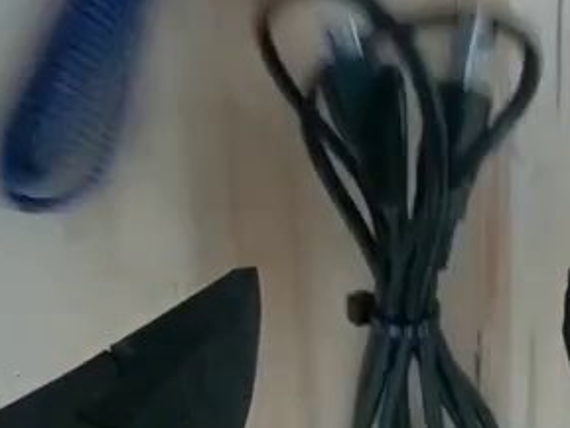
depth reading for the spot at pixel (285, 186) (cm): 13.8
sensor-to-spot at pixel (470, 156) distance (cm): 11.9
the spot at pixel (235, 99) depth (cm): 13.7
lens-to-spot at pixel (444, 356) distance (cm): 12.8
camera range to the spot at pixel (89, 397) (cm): 6.6
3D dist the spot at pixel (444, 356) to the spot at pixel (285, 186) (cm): 4.9
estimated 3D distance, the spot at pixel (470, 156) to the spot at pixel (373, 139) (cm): 1.9
